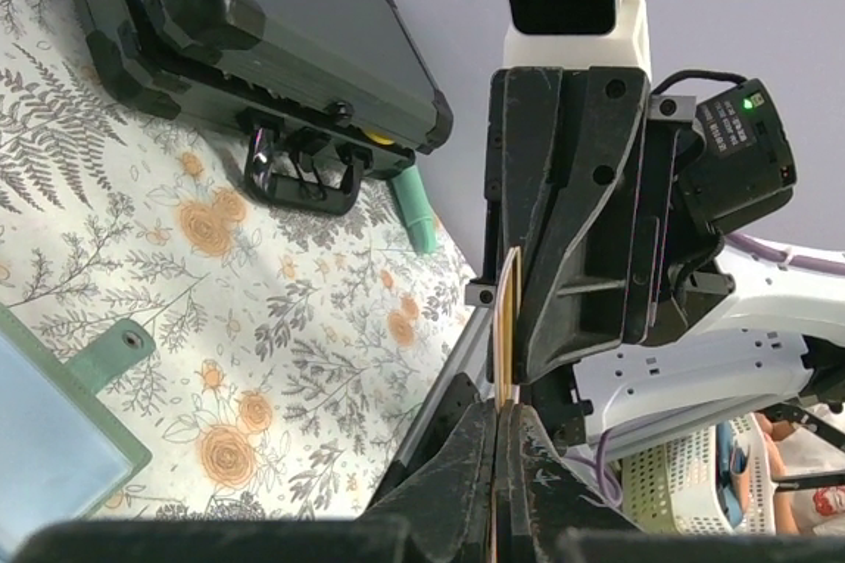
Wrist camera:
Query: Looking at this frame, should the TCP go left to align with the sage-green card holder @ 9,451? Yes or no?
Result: Yes.
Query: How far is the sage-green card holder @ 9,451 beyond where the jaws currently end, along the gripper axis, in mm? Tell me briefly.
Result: To be level with the sage-green card holder @ 9,451, the gripper must still advance 58mm.
